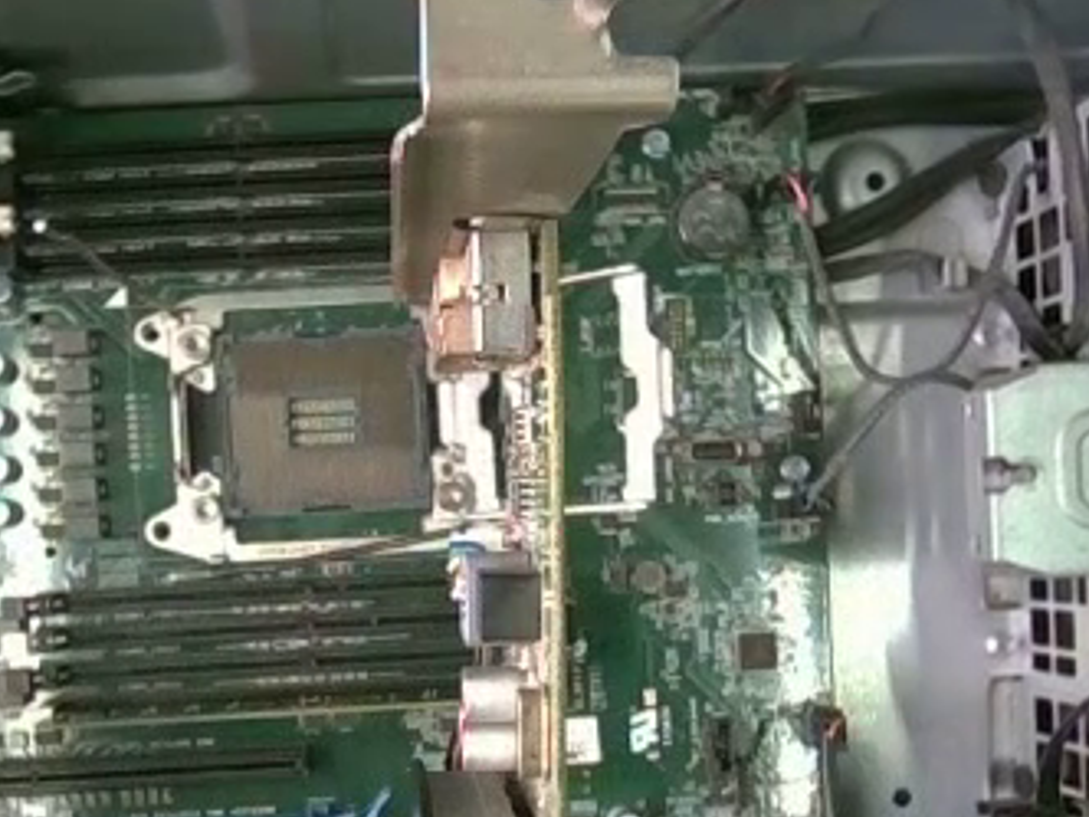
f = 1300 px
Input: will need to grip the square CPU socket, how wide is it
[millimetres] Reply in plain English.
Output: Probably around 56 mm.
Input: What's the z-distance of the motherboard at pixel (191, 562) from the camera (millimetres)? Reply in plain English.
Output: Estimated at 366 mm.
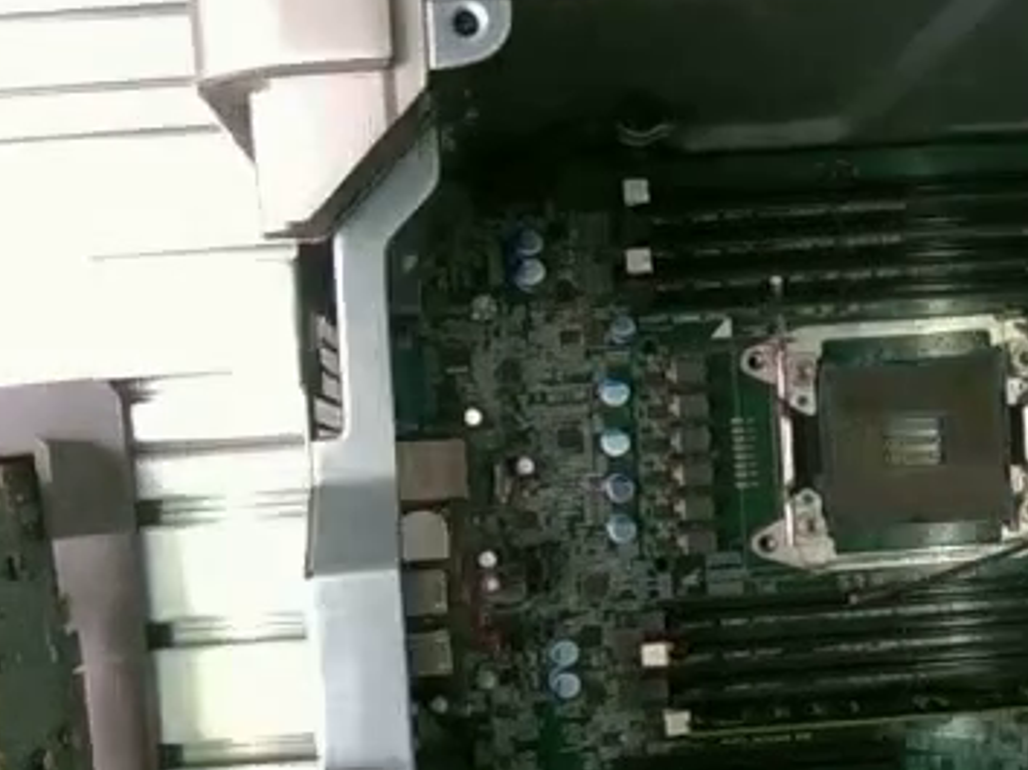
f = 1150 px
Input: What's the z-distance of the square CPU socket from the camera (millimetres)? Reply in plain English.
Output: Estimated at 350 mm.
